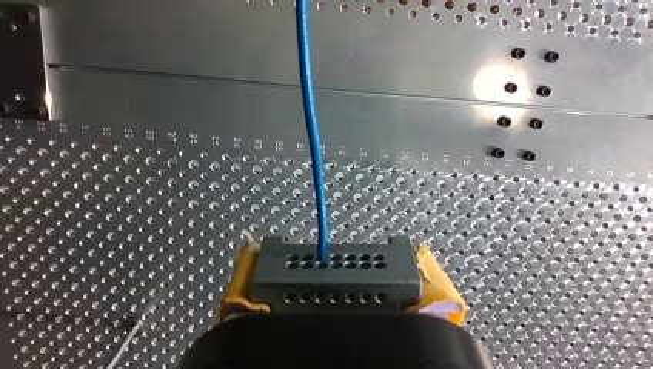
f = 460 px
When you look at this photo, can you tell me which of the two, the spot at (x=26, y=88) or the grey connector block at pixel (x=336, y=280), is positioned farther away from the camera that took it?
the spot at (x=26, y=88)
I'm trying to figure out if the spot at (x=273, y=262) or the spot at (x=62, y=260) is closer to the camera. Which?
the spot at (x=273, y=262)
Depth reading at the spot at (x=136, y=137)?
43.4cm
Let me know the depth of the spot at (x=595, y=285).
48.7cm
